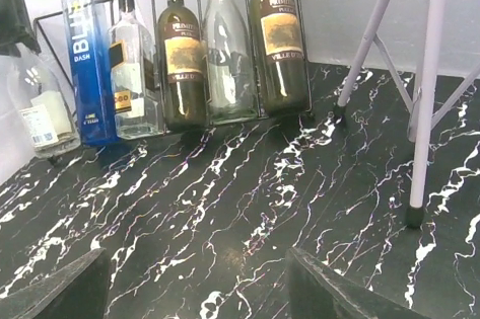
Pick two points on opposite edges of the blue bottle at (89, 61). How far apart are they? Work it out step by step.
Real size ≈ 7.0 cm
Opposite edges: (71, 64), (109, 59)
Apparent size = √((109 - 71)² + (64 - 59)²) = 38 px
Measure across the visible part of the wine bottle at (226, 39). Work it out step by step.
Real size ≈ 7.2 cm
Opposite edges: (203, 42), (246, 38)
Apparent size = √((246 - 203)² + (42 - 38)²) = 43 px
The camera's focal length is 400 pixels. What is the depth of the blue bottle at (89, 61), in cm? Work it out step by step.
Depth = focal length × real size / apparent size = 400 × 7.0 / 38 = 73.7 cm
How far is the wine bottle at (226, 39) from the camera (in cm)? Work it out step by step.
Depth = focal length × real size / apparent size = 400 × 7.2 / 43 = 67.0 cm
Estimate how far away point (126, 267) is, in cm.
55.2
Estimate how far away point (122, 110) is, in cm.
69.5
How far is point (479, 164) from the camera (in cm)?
50.2
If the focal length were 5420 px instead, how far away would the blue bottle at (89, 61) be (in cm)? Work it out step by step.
Depth = focal length × real size / apparent size = 5420 × 7.0 / 38 = 998.4 cm
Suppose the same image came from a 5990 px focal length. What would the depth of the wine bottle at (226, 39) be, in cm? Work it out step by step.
Depth = focal length × real size / apparent size = 5990 × 7.2 / 43 = 1003.0 cm
